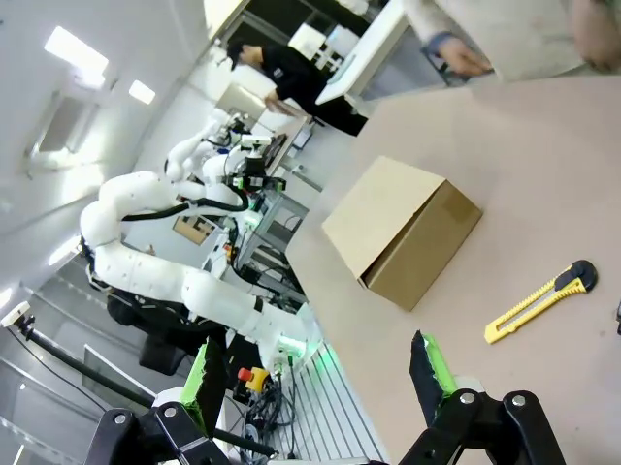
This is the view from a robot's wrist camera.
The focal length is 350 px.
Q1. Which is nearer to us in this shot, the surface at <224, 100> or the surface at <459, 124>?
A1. the surface at <459, 124>

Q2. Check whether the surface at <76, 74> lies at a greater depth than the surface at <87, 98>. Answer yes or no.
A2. no

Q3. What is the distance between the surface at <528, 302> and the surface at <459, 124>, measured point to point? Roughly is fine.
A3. approximately 0.4 m

